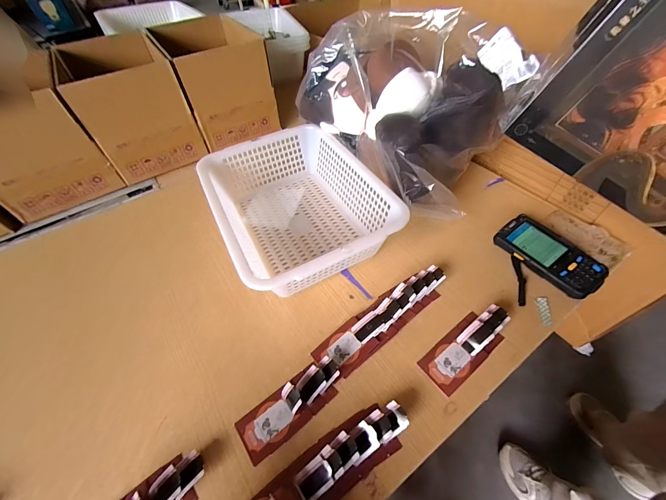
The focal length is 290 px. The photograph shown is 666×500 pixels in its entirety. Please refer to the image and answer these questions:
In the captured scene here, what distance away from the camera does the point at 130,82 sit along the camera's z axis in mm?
648

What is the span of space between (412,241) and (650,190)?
318 millimetres

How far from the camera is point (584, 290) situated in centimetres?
42.3

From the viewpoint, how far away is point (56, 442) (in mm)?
364

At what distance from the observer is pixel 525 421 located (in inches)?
39.41

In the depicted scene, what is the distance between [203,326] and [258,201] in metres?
0.283

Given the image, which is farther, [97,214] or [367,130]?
[97,214]

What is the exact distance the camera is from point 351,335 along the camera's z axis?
16.38 inches

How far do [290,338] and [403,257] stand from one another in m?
0.240

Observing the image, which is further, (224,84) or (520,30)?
(224,84)

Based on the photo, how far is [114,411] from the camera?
384mm

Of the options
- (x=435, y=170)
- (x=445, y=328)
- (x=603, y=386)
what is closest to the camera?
(x=445, y=328)

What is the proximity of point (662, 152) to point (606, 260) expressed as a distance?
335 millimetres

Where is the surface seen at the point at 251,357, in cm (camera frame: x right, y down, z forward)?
(-11.7, 15.4, 41.2)

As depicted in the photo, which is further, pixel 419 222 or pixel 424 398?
pixel 419 222

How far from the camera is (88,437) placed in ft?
1.207

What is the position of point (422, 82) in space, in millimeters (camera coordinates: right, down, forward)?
(140, -260, 448)

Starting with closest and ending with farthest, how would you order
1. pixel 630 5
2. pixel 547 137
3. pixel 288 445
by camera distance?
pixel 630 5 < pixel 547 137 < pixel 288 445

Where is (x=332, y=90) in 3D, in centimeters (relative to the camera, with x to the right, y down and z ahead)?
(0.0, -32.0, 57.6)

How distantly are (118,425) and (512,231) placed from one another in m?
0.647

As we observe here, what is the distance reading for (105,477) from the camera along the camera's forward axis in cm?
33.5

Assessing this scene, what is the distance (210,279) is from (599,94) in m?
0.533

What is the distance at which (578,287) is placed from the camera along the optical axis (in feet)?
1.399
